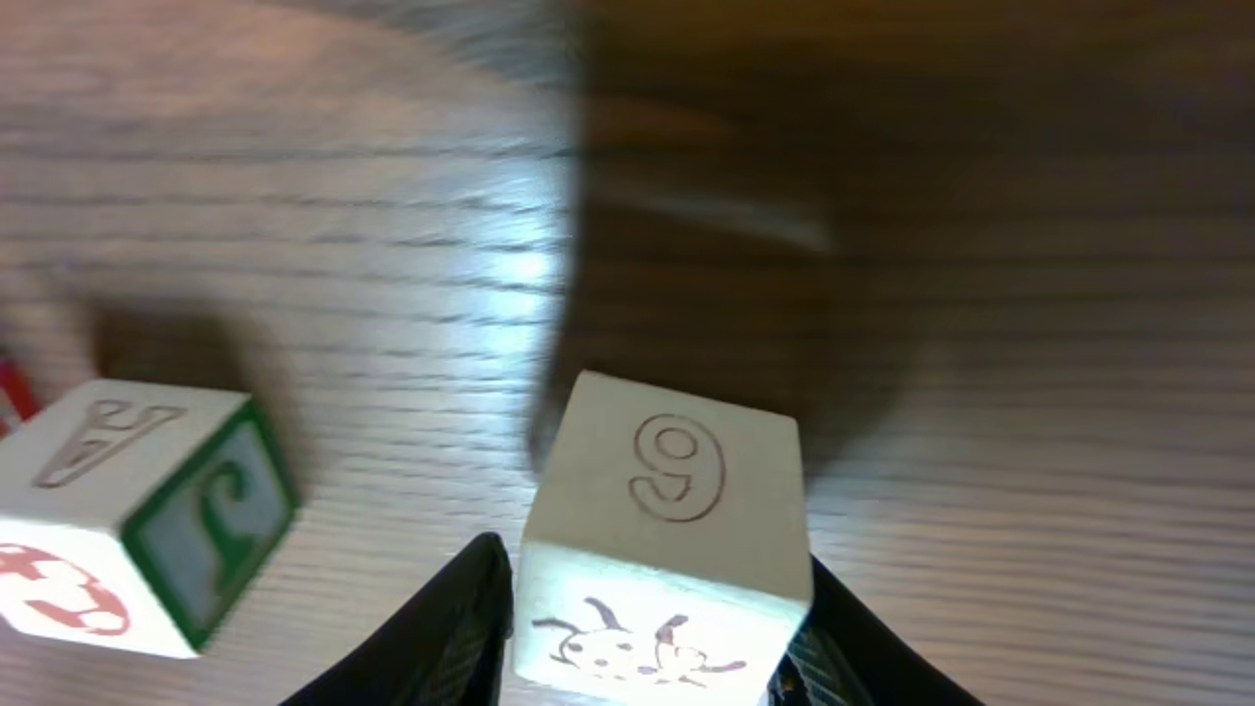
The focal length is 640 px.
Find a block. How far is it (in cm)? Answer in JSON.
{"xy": [146, 483], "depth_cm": 8.7}
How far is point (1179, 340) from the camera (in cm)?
7.4
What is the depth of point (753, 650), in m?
0.069
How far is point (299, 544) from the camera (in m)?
0.126
